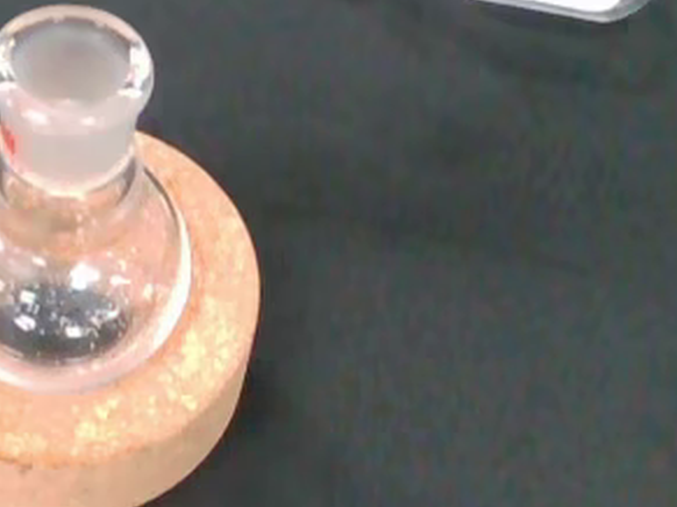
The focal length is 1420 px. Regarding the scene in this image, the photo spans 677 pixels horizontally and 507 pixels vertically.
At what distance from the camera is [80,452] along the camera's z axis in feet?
0.828

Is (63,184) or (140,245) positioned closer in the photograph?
(63,184)

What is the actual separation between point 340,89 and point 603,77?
2.65 inches

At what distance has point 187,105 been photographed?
33.5cm

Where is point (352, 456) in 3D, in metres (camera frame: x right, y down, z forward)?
(0.003, 0.041, 0.295)

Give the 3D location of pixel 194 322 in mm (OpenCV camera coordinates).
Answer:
(-27, 13, 268)

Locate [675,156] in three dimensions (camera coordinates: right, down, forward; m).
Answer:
(0.080, -0.024, 0.353)

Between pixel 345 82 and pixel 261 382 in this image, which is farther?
pixel 345 82

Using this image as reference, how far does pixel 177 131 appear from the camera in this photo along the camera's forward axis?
331mm

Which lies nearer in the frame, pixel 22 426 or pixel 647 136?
pixel 22 426

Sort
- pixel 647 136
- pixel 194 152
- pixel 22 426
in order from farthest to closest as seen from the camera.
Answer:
1. pixel 647 136
2. pixel 194 152
3. pixel 22 426

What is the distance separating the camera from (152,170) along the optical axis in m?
0.284

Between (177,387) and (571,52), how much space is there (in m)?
0.155

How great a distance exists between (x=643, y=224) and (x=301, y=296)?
0.277 feet

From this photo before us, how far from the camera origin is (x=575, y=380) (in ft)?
1.031

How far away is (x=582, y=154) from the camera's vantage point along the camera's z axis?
0.348m

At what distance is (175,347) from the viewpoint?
0.265m

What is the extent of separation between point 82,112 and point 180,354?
0.057 metres

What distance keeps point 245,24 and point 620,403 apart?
0.416 ft

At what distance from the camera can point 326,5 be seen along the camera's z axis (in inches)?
14.16

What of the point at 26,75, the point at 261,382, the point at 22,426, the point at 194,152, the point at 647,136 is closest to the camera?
the point at 26,75

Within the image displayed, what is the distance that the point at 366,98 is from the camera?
34.6 cm
